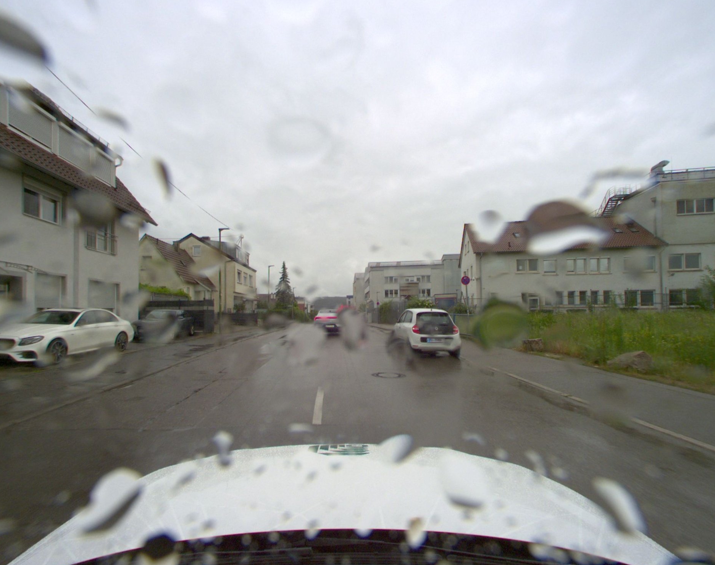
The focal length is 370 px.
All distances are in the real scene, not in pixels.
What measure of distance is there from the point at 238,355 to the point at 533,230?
37.0 metres

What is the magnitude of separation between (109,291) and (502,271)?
3323 centimetres

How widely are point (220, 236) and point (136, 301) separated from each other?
5768mm

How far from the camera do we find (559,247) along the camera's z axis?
1432 inches

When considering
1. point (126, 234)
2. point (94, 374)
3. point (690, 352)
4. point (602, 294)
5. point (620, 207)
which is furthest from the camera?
point (620, 207)

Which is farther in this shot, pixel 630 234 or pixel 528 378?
pixel 630 234

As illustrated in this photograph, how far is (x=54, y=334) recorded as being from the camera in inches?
351

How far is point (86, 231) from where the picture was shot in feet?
48.5

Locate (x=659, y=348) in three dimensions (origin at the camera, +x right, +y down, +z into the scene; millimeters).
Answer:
(7830, 1735, 10183)

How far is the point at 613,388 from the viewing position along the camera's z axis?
7.02 metres

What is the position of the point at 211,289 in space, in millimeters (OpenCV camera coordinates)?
(-13301, 701, 32514)

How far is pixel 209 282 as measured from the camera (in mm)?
37319

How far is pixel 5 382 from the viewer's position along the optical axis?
6817 millimetres

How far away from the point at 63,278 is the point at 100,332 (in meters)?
4.58

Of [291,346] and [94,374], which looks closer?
[94,374]

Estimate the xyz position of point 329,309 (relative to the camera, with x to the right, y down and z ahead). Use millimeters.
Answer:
(-1723, 1576, 21317)

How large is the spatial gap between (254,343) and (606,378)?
12.8m

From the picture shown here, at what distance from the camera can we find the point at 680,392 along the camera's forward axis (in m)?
6.53

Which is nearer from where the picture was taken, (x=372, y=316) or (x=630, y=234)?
(x=630, y=234)

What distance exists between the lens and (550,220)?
139 feet

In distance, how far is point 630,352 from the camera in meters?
9.12

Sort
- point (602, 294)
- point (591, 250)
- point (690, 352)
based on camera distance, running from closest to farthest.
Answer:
point (690, 352)
point (602, 294)
point (591, 250)

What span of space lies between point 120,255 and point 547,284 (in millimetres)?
35366
